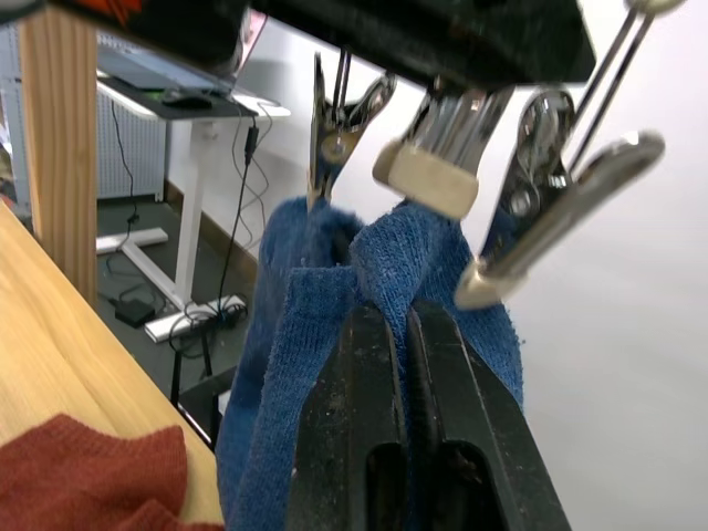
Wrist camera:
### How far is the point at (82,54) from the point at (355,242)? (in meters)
about 0.374 m

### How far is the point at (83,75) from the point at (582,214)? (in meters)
about 0.411 m

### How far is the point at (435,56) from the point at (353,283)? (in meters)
about 0.055 m

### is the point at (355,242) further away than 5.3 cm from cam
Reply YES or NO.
YES

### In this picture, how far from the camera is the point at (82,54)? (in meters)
about 0.355 m

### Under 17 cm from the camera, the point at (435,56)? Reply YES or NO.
YES

